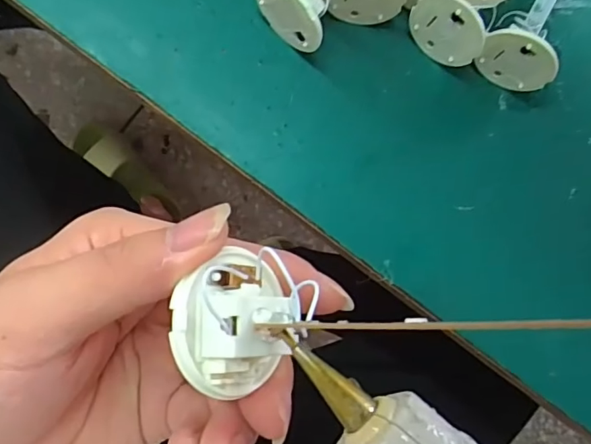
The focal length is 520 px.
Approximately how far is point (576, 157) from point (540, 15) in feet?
0.250

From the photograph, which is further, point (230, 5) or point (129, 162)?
point (129, 162)

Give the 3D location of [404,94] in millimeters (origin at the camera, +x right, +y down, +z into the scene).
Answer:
(57, -67, 276)

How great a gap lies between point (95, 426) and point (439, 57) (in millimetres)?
231

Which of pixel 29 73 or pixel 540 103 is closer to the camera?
pixel 540 103

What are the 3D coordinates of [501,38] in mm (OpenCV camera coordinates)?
(99, -88, 254)

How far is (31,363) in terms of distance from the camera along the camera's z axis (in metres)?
0.126

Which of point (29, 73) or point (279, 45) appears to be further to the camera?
point (29, 73)

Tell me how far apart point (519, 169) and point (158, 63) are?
0.196m

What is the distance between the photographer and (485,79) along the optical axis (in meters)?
0.281

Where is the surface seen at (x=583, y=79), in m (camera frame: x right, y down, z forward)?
(0.157, -0.078, 0.292)

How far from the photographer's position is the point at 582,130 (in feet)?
0.945

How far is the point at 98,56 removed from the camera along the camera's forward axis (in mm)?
250

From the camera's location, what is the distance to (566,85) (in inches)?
11.42

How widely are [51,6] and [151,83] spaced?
6.0cm

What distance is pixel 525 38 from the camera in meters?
0.249

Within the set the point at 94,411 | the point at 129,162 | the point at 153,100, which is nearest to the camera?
the point at 94,411

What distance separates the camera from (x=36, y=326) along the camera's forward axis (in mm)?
123

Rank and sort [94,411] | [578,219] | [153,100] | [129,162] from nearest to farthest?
[94,411]
[153,100]
[578,219]
[129,162]

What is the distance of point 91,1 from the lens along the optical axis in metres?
0.252

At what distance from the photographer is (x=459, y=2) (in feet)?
0.794

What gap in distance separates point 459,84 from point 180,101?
0.147m
